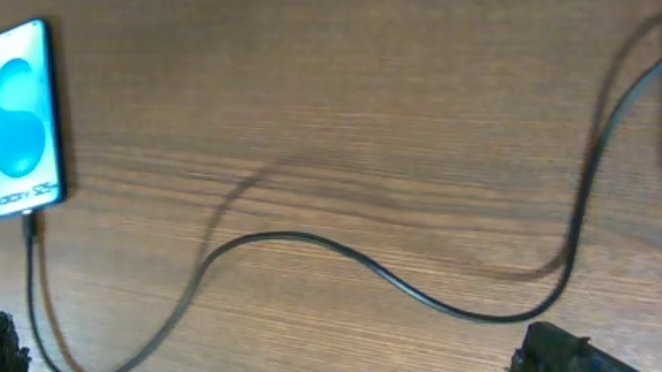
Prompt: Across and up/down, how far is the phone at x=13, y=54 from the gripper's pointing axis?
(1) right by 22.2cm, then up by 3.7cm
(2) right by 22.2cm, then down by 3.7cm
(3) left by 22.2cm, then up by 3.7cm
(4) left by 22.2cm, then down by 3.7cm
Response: (4) left by 22.2cm, then down by 3.7cm

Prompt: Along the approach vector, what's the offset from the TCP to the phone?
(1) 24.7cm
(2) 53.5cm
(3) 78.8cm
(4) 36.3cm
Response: (4) 36.3cm

